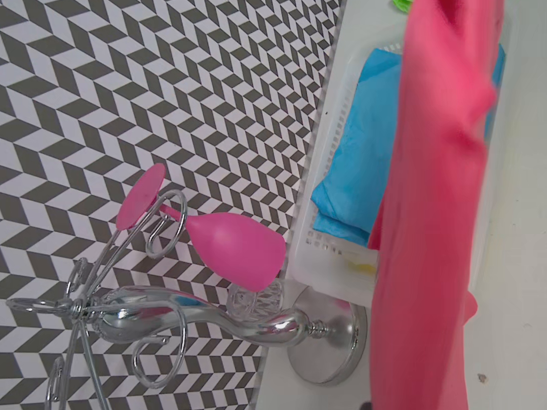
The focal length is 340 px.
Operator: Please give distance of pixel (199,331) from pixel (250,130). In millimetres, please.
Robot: 320
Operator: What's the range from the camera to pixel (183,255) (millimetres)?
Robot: 553
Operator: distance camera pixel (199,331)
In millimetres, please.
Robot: 565
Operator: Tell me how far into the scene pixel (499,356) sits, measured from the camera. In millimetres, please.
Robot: 315
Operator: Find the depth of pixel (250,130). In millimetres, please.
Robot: 623
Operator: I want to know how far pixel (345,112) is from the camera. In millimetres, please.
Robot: 588
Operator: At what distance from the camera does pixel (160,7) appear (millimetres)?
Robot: 538
